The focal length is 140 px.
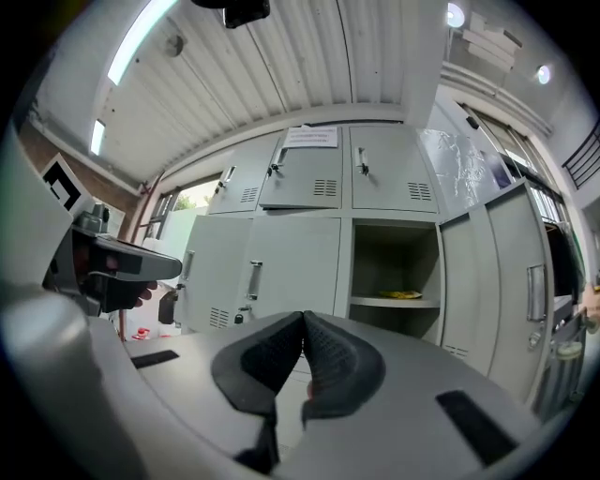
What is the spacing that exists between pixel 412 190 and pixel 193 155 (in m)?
2.760

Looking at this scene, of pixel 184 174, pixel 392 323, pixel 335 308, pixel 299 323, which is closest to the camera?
pixel 299 323

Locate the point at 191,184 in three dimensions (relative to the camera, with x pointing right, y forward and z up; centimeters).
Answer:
(-221.7, 224.8, 114.4)

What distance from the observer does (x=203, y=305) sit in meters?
0.395

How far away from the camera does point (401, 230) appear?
389 mm

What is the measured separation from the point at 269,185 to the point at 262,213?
99mm

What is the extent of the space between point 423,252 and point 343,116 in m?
1.479

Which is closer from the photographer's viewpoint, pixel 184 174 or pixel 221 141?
pixel 221 141

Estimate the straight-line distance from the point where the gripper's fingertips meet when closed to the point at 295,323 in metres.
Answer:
0.012

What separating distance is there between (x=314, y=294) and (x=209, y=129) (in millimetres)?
2488

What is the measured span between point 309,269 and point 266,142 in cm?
64.5

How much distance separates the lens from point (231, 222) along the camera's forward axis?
47.1 cm

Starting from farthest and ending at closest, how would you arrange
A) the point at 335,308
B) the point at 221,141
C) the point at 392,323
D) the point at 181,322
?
the point at 221,141 > the point at 392,323 > the point at 181,322 > the point at 335,308

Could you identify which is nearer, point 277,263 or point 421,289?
point 277,263

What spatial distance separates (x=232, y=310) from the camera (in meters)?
0.388

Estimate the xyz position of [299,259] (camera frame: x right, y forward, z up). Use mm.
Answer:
(-13, 376, -45)

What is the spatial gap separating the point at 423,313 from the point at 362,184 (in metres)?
0.485

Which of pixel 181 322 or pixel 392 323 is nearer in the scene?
pixel 181 322

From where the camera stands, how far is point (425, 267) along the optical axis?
42.3cm

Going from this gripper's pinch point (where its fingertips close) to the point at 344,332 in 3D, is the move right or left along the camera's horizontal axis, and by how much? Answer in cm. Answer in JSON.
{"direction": "right", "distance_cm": 3.0}

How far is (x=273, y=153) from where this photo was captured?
56.2 cm

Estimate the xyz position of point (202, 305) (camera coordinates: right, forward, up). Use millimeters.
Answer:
(-345, 395, -212)

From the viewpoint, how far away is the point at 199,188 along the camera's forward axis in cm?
215.3

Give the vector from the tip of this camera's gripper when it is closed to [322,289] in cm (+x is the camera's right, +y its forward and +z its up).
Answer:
(5.0, 23.5, -6.3)

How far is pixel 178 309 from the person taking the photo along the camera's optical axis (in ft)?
1.277

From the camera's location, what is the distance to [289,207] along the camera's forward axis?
434 mm

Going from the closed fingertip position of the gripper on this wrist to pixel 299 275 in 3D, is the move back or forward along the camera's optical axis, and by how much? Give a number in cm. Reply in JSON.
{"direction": "forward", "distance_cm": 25.7}
